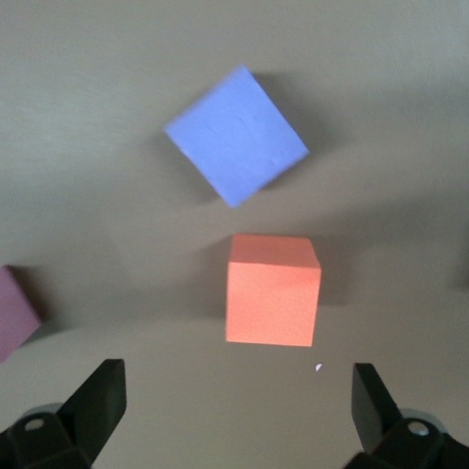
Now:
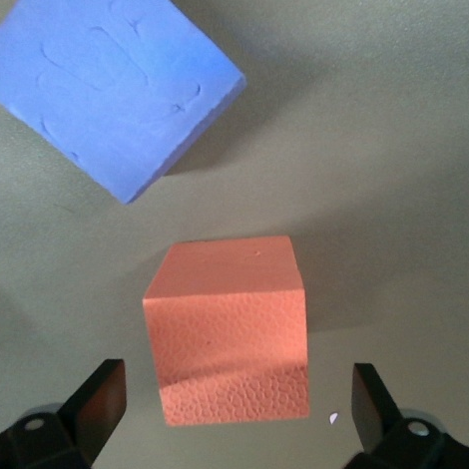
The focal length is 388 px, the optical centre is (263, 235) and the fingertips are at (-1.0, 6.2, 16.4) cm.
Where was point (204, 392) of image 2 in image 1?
[252, 322]
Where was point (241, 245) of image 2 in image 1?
[280, 240]
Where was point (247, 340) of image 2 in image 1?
[283, 294]
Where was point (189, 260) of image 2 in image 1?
[248, 245]
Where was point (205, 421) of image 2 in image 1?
[249, 340]
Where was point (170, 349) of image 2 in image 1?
[237, 293]
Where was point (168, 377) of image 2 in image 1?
[233, 310]
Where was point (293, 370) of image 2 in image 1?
[307, 315]
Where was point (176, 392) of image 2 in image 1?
[236, 320]
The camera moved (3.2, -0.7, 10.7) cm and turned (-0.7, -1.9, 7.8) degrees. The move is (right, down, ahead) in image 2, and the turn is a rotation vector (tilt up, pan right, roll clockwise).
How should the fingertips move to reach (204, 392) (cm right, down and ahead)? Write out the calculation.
Same point in image 1: (252, 322)
Lens distortion: small
Corrected for the turn = (252, 322) rotated by (0.7, 1.9, -7.8) degrees = (276, 317)
Shift in y = 317 - 392 = -75 px
Pixels from centre = 317 - 235 = 82 px
Depth = (focal length * move down - pixels from centre * move ahead) / shift = (388 * (-0.7) - 82 * 10.7) / (-75) = (-271.6 - 877.4) / (-75) = -1149 / (-75) = 15.3 cm
Right of the camera = (x - centre x) * depth / focal length = (204 - 263) * 15.3 / 388 = -2.3 cm
Down from the camera = (y - centre y) * depth / focal length = (392 - 235) * 15.3 / 388 = 6.2 cm
Offset = (right, down, depth) - fingertips = (-2.3, 6.2, 15.3) - (-1.0, 6.2, 16.4) = (-1.3, 0.0, -1.1) cm
Between the fingers? yes
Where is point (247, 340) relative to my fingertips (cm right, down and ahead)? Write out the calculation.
Same point in image 1: (283, 294)
Lens distortion: small
Corrected for the turn = (283, 294) rotated by (0.7, 1.9, -7.8) degrees = (303, 285)
Shift in x = 303 - 247 = 56 px
Pixels from centre = 303 - 263 = 40 px
Depth = (focal length * move right - pixels from centre * move ahead) / shift = (388 * 3.2 - 40 * 10.7) / 56 = (1241.6 - 428) / 56 = 813.6 / 56 = 14.5 cm
Right of the camera = (x - centre x) * depth / focal length = (247 - 263) * 14.5 / 388 = -0.6 cm
Down from the camera = (y - centre y) * depth / focal length = (340 - 235) * 14.5 / 388 = 3.9 cm
Offset = (right, down, depth) - fingertips = (-0.6, 3.9, 14.5) - (-1.0, 6.2, 16.4) = (0.4, -2.3, -1.9) cm
Between the fingers? no
